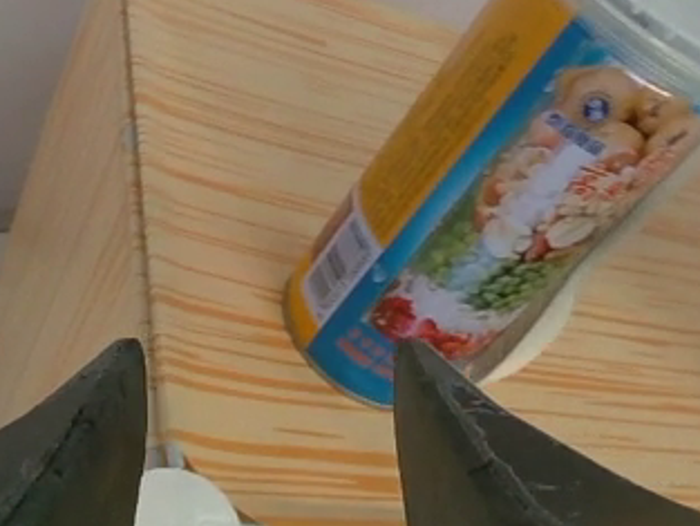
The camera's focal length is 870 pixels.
Question: Depth of the point at (540, 211) from the viewer? (in cm)
Answer: 22.7 cm

Question: From the camera's point of view, is the point at (148, 240) more than 64 cm away?
Answer: No

Question: Can you tell me whether the point at (260, 142) or the point at (54, 142) is closer to the camera?
Answer: The point at (260, 142)

Question: Compared to the point at (361, 466), how much farther from the lens is the point at (647, 332)? (in cm)
Answer: 12.9 cm

Question: What's the depth to the point at (381, 489)? (in cm)
Answer: 26.3 cm

